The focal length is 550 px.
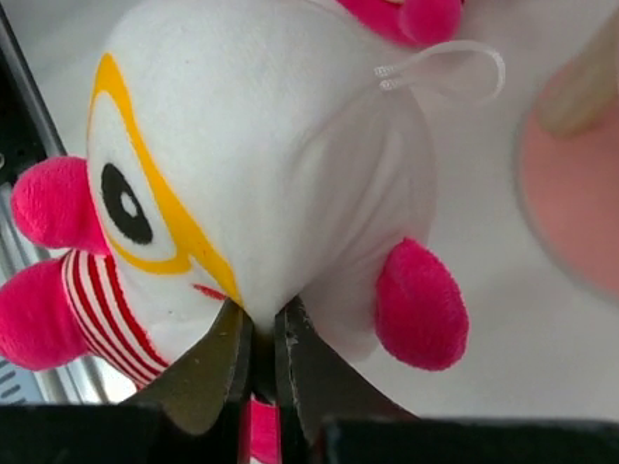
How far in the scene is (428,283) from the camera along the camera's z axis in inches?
5.23

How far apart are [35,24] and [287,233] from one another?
0.43 m

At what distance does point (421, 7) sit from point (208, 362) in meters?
0.30

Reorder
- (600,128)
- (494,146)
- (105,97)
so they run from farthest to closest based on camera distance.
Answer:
(494,146)
(600,128)
(105,97)

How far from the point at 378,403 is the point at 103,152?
0.10 metres

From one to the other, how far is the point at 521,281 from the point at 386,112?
27.5 cm

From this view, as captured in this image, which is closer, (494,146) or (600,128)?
(600,128)

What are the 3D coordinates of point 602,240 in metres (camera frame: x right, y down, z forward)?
(0.177, 0.005, 0.340)

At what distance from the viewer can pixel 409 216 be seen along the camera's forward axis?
0.456 feet

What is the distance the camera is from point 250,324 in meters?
0.12

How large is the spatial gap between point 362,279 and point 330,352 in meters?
0.04

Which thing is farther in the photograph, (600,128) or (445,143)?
(445,143)

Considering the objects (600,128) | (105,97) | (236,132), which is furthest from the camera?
(600,128)

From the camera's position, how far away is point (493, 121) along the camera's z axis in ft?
1.26

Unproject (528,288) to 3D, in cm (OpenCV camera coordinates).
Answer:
(14.2, 3.7, 36.5)

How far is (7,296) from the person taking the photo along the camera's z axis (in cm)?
19.8

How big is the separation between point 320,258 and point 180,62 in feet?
0.18

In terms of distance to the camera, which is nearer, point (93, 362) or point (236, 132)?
point (236, 132)

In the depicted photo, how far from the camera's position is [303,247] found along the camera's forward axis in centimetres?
11.9

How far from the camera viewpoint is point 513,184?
37.5 centimetres

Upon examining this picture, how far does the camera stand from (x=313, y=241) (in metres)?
0.12

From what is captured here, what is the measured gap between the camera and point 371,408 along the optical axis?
0.08 meters

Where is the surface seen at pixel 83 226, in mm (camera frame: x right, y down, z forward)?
(-72, -2, 172)
